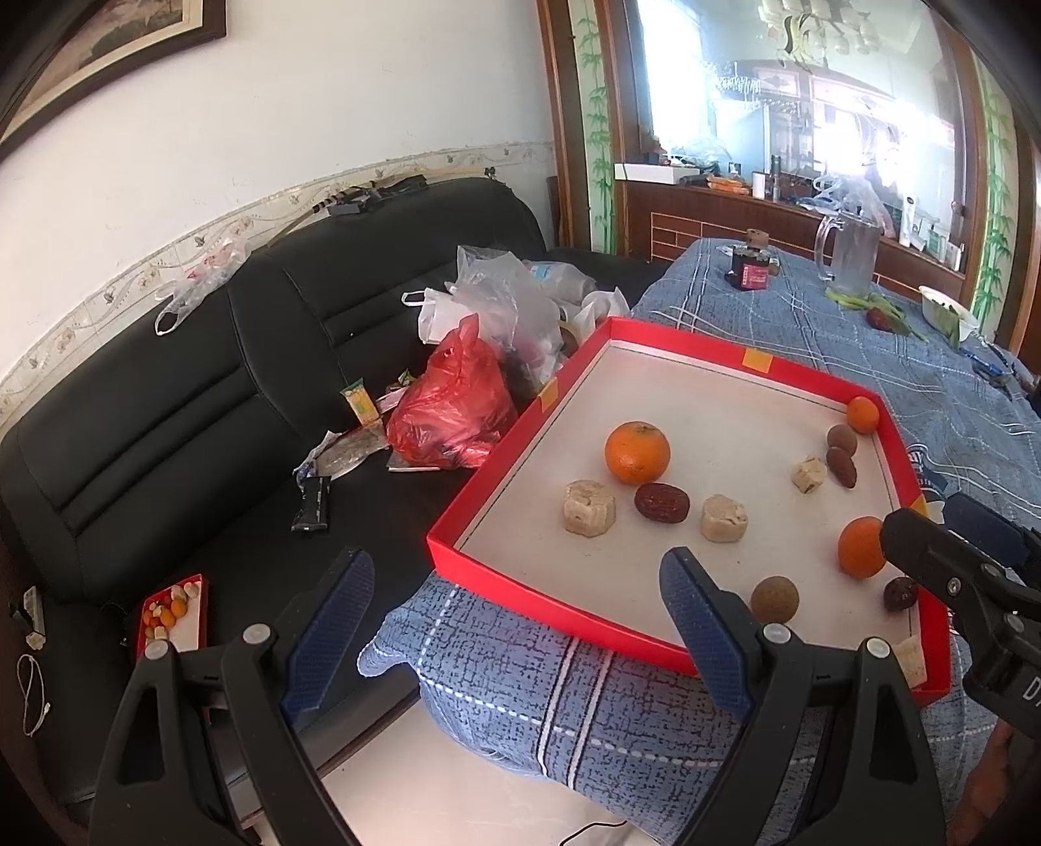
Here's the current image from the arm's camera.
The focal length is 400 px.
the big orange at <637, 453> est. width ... 3 cm
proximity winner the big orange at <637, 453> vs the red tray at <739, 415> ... The big orange
